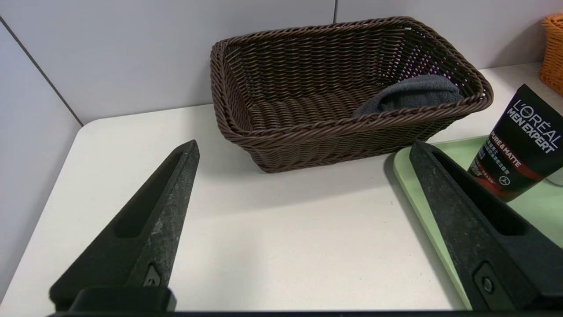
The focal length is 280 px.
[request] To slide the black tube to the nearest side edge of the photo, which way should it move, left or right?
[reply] right
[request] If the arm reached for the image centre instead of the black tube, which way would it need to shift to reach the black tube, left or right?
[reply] right
